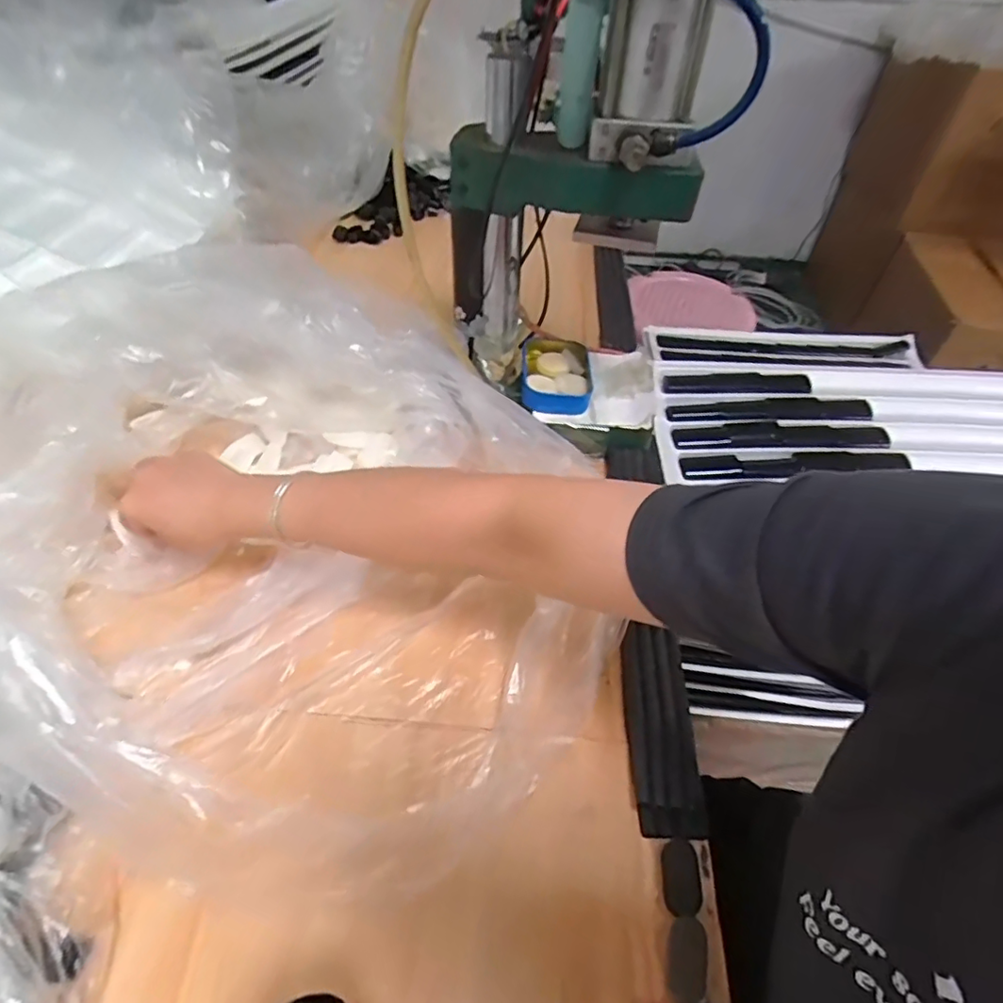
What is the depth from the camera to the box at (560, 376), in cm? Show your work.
Edges: (556, 339), (556, 414)
True size parallel to the image plane ≈ 7.6 cm
Size in the image = 414 - 339 = 75 px
Focal length ≈ 570 px
Depth = focal length × true size / size in the image = 570 × 7.6 / 75 = 57.8 cm
